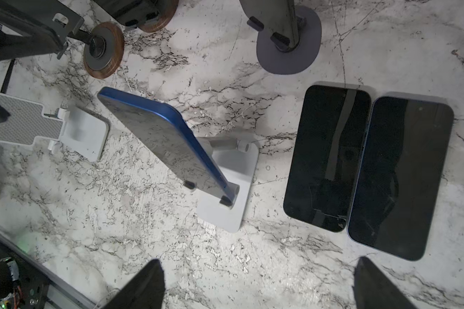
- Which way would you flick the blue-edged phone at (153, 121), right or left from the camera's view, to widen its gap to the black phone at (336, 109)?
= left
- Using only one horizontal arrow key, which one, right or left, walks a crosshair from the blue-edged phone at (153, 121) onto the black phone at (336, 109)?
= right
